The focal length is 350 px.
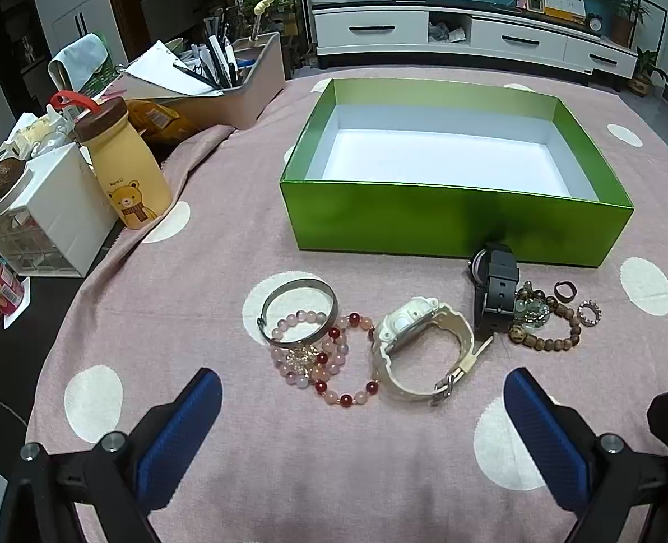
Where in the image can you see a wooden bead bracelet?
(549, 323)

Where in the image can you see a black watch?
(496, 281)

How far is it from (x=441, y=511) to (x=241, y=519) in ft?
0.396

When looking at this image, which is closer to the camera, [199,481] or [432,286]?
[199,481]

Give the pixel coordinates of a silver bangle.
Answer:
(298, 291)

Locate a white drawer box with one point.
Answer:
[45, 219]

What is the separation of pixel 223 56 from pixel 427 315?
1.507 ft

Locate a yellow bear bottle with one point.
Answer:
(129,175)

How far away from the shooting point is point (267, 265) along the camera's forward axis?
28.8 centimetres

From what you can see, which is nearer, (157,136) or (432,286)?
(432,286)

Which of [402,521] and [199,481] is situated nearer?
[402,521]

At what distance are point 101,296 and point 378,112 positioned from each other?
0.368 metres

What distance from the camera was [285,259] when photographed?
0.952 ft

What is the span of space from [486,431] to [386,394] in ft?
0.229

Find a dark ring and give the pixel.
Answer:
(564, 291)

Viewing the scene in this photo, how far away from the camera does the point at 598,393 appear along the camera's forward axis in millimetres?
180

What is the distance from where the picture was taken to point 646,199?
0.945 ft

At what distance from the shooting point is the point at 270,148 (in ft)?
1.325

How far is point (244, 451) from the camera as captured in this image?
19.5cm

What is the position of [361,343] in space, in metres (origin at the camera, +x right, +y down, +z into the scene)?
(0.019, 0.050, 0.235)

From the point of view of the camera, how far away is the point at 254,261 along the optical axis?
0.293 meters

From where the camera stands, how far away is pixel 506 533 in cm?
14.0

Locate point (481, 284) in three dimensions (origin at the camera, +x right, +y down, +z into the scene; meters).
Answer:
(0.108, 0.010, 0.237)
